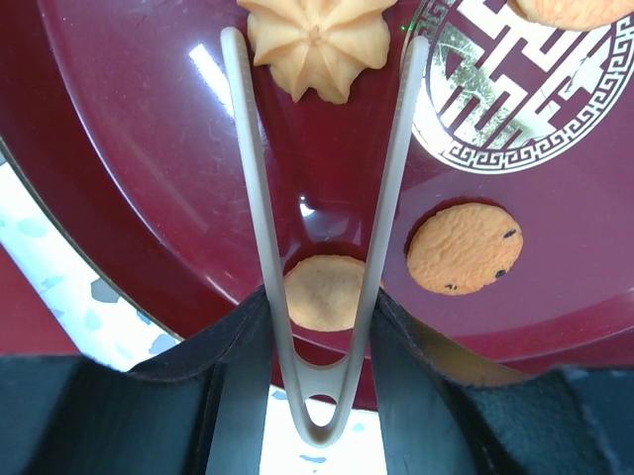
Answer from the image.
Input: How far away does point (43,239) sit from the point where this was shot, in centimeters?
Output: 16.1 centimeters
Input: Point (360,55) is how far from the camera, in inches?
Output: 4.1 inches
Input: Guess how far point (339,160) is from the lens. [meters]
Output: 0.135 meters
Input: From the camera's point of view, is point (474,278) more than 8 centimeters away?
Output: Yes
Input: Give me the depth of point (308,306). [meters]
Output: 0.164 meters
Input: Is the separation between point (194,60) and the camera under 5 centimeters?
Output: No
